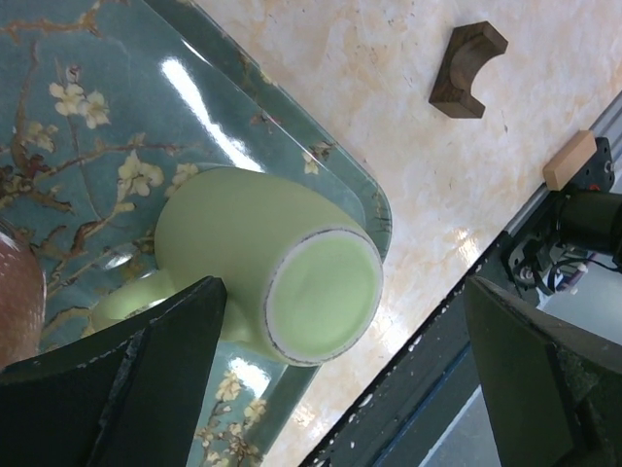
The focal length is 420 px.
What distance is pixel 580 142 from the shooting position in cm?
41.0

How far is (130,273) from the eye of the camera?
223mm

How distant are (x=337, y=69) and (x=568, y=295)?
403 millimetres

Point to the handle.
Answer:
[123,306]

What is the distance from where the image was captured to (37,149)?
0.191 metres

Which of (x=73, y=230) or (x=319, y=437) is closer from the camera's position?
(x=73, y=230)

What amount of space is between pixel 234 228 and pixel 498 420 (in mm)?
113

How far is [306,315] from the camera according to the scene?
0.505ft

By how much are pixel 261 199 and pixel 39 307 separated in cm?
9.3

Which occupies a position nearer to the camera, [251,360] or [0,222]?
[0,222]

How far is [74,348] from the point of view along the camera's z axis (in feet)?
0.293

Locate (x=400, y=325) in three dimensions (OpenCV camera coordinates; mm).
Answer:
(76, 77, 348)

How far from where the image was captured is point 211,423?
0.883 feet

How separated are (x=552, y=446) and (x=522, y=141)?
1.161ft

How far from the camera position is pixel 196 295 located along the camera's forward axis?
126mm

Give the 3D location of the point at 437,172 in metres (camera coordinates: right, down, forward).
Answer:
(0.102, -0.049, 0.330)

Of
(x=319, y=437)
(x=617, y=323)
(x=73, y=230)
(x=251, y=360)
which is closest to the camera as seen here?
(x=73, y=230)

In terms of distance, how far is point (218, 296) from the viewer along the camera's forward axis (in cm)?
14.4
